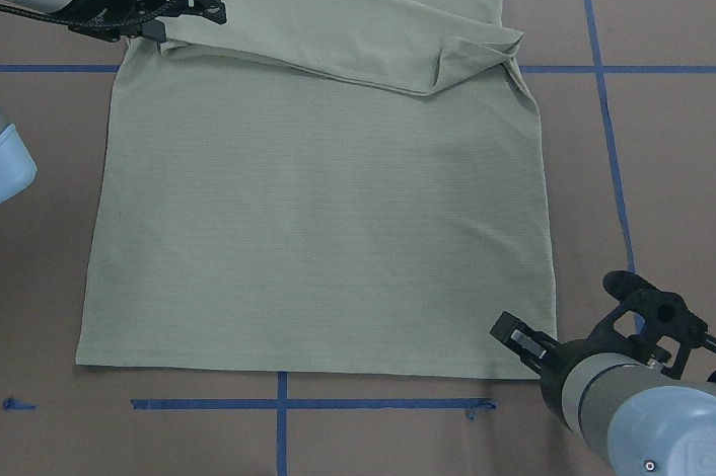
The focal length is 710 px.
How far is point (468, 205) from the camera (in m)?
0.834
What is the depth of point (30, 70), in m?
0.894
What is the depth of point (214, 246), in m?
0.815
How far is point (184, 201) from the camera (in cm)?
83.4
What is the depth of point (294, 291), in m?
0.795
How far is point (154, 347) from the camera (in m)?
0.771
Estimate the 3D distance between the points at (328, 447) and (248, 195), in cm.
28.9
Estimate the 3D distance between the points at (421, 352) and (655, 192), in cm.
34.7
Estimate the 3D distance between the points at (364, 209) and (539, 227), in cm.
20.3
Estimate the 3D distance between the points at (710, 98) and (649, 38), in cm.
10.6
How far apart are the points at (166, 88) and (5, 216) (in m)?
0.242
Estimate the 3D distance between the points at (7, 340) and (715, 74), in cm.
90.9
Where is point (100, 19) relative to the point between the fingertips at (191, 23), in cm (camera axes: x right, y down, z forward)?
-5.4, 2.1, -13.3
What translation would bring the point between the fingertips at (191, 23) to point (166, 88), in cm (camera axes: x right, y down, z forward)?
-5.6, 5.1, 16.3
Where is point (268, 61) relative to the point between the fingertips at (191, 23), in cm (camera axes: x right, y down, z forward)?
7.0, 1.6, 17.2
